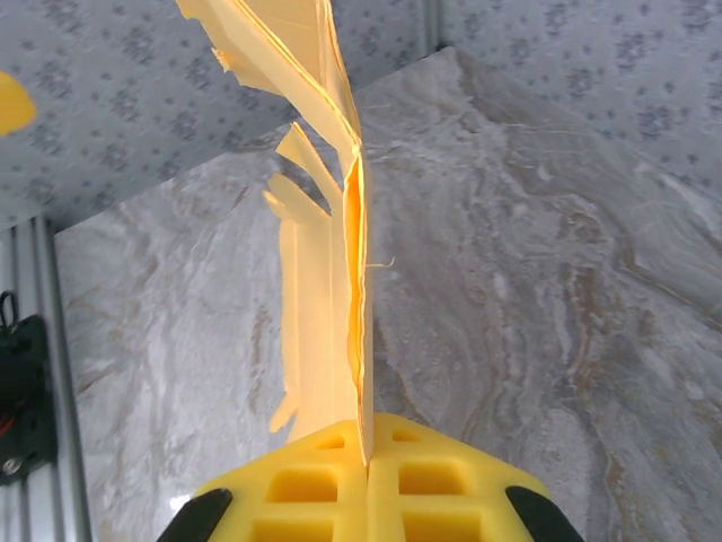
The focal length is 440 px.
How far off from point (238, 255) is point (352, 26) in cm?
44.8

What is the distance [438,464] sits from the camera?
0.072 m

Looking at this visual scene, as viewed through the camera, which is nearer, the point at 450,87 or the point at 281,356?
the point at 281,356

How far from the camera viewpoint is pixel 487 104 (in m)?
0.652

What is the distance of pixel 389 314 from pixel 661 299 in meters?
0.268

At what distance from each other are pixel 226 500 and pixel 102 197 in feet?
2.550

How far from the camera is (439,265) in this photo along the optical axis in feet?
1.624

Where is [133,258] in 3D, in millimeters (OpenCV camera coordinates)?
(-306, -18, 585)

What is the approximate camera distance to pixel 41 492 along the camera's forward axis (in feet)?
1.373

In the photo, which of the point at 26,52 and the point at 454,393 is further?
the point at 26,52

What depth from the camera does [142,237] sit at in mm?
605

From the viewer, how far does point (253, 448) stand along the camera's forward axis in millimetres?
408

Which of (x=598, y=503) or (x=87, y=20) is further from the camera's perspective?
(x=87, y=20)

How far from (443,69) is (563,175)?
1.003 ft

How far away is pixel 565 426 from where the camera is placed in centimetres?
37.4

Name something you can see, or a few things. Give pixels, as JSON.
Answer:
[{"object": "sheet", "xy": [327, 305]}]

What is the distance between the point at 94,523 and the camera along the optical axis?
1.285ft

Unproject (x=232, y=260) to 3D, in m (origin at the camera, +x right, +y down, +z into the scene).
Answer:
(-0.162, -0.014, 0.552)
